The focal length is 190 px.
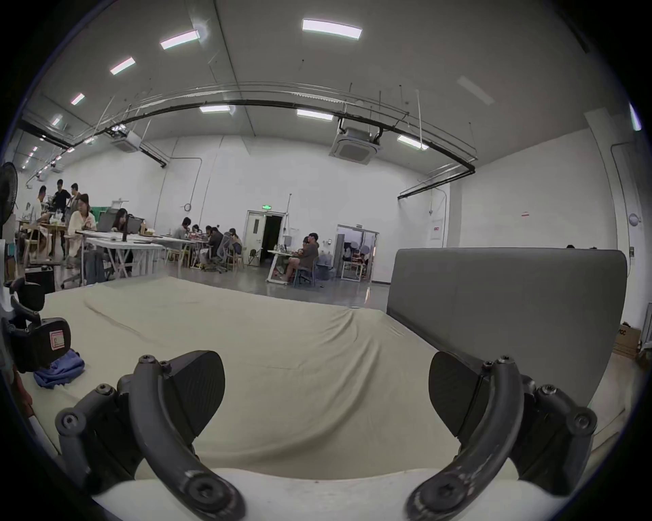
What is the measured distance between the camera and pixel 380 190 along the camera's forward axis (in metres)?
7.49

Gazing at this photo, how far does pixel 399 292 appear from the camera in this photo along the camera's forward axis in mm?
1302

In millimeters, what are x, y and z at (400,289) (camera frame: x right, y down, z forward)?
(533, 208, 1298)

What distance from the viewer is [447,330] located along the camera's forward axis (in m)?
0.76

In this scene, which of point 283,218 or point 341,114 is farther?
point 283,218

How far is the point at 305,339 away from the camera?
2.578ft

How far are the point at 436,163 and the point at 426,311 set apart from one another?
7981 millimetres

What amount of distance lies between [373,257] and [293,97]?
639.5 centimetres

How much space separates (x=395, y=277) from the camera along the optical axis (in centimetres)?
140.9

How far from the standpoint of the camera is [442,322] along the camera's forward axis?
2.654 feet

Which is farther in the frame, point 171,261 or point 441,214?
point 441,214

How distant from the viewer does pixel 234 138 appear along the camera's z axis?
21.235 ft

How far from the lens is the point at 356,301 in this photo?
416.3cm

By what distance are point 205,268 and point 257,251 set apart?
2.73 m

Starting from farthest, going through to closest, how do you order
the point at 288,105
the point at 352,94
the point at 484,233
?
the point at 484,233 → the point at 352,94 → the point at 288,105

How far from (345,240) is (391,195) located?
108.68 inches

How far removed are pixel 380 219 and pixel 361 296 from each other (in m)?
4.02

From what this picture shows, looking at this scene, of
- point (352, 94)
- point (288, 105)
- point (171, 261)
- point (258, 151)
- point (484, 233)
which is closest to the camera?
point (288, 105)

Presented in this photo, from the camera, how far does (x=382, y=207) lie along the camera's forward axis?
7548 millimetres

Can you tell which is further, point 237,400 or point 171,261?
point 171,261

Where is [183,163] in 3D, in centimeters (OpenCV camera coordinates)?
(-613.7, -418.2, 614.7)

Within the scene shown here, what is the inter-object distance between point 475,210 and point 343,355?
26.800ft

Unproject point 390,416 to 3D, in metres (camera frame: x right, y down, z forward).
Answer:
(0.161, 0.389, 0.360)
